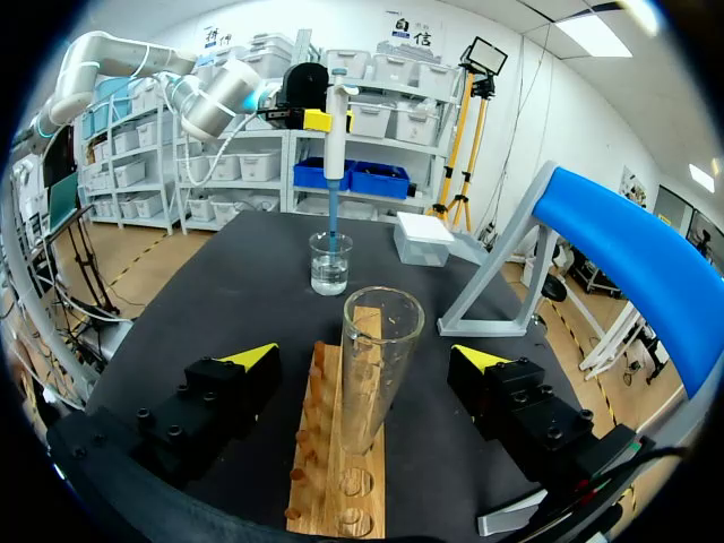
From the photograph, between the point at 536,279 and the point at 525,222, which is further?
the point at 536,279

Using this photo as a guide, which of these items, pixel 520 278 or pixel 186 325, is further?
pixel 520 278

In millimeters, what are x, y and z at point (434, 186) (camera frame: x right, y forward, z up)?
(631, 2077, 726)

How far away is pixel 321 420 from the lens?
188 mm

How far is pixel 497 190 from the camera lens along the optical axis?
215.5cm

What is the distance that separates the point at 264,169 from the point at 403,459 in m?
1.919

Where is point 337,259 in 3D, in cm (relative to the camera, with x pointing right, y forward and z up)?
(-4.2, 33.8, 0.7)

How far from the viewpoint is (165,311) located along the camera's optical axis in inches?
10.65

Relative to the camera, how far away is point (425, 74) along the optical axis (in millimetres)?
1245

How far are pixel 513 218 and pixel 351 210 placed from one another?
6.178ft

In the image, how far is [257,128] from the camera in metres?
1.493

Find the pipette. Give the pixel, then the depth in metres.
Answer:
(336, 119), 0.240 metres

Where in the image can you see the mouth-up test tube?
[379,328]

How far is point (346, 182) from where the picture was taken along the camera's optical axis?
1.649 meters

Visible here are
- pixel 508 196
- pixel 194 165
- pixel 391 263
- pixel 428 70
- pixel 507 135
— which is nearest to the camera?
pixel 391 263

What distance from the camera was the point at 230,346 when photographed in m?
0.258

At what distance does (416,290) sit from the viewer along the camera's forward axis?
41.4 cm

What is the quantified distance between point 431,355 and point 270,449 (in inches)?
8.95

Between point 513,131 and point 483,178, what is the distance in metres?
0.630
